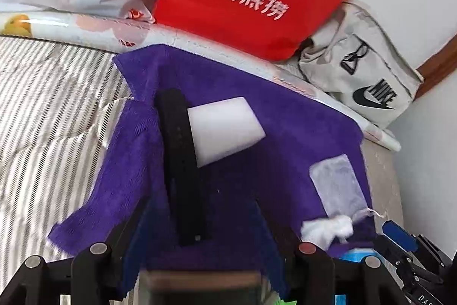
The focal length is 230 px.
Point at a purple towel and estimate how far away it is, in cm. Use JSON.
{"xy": [266, 175], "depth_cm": 25.3}
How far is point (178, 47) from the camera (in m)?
0.235
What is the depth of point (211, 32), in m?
0.305
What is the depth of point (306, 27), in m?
0.285
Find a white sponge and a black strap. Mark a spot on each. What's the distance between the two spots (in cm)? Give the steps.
White sponge: pixel (225, 132), depth ≈ 21.5 cm
Black strap: pixel (184, 169), depth ≈ 18.8 cm
Gap in the image plane ≈ 4.9 cm
Depth gap = 21.5 − 18.8 = 2.7 cm
Straight-line distance = √(gap in the image plane² + depth gap²) = √(4.9² + 2.7²) = 5.6 cm
